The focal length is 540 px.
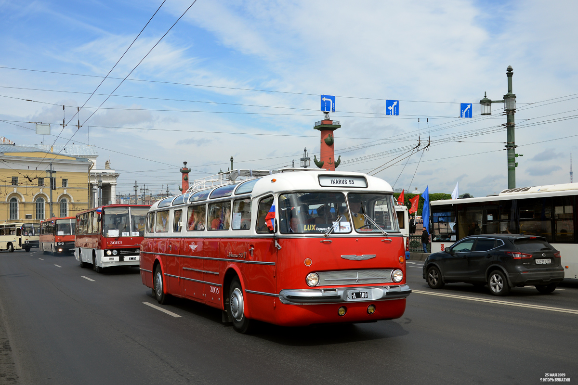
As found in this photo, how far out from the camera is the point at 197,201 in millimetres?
10961

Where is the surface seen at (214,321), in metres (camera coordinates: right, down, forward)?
(-1.39, 2.39, 10.02)

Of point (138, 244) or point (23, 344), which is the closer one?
point (23, 344)

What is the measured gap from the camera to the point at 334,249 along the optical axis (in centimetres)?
749

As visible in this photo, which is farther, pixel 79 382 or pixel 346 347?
pixel 346 347

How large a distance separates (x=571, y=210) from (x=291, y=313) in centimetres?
1132

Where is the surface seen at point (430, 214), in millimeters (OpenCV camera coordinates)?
(5484, 850, 20969)

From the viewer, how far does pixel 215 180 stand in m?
11.6

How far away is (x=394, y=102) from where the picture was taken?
2597 cm

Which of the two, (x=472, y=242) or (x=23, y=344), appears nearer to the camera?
(x=23, y=344)

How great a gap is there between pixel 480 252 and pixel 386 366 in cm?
856

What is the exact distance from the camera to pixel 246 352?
7332 mm

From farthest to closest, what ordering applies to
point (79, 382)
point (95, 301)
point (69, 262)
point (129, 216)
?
1. point (69, 262)
2. point (129, 216)
3. point (95, 301)
4. point (79, 382)

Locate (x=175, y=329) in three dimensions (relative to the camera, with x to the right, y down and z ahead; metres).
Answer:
(-1.93, 2.34, 9.18)

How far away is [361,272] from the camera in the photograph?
7648 mm

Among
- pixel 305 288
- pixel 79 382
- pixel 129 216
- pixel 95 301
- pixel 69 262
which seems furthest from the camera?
pixel 69 262

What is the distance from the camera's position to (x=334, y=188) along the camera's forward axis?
791 cm

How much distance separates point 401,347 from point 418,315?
2884 millimetres

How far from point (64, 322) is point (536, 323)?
841 centimetres

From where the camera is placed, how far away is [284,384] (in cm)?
576

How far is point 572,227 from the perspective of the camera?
15.2 metres

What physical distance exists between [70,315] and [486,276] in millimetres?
9851

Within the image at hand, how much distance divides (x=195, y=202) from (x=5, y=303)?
6013 mm
